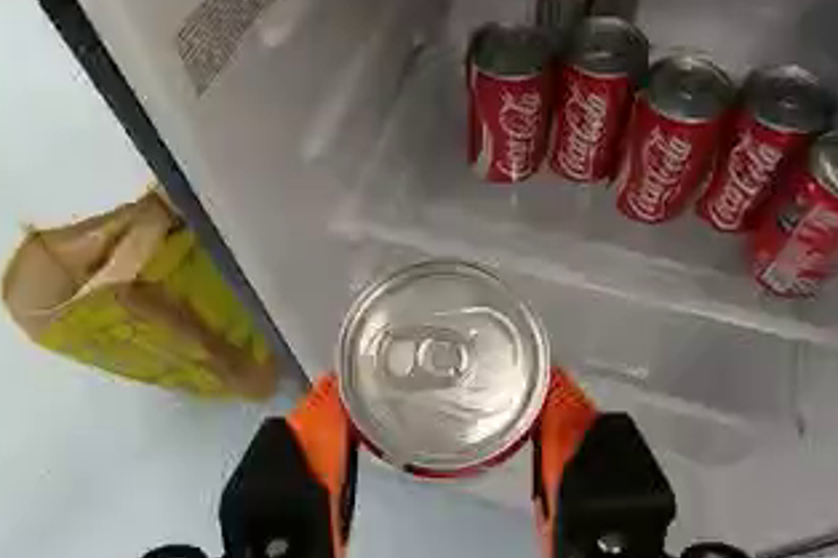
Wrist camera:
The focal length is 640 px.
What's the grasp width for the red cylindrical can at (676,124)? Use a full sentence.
The true width of the red cylindrical can at (676,124) is 5.4 cm.

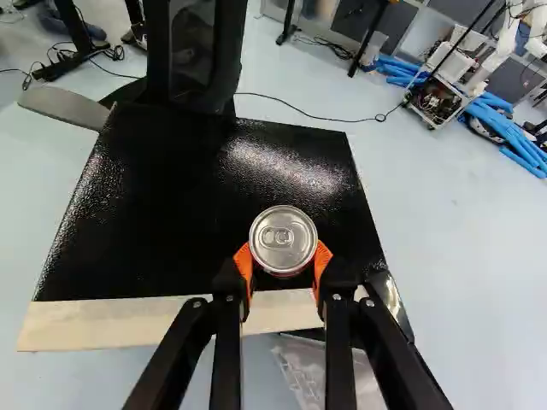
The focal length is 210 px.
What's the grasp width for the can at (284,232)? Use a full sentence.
The true width of the can at (284,232) is 5.7 cm.

